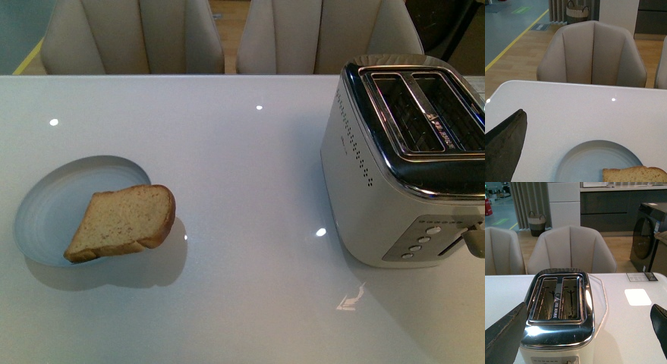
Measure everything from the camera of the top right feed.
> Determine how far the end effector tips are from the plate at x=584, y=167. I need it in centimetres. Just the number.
40.2
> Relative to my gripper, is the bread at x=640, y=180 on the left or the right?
right
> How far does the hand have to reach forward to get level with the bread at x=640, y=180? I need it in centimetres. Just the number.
15.8
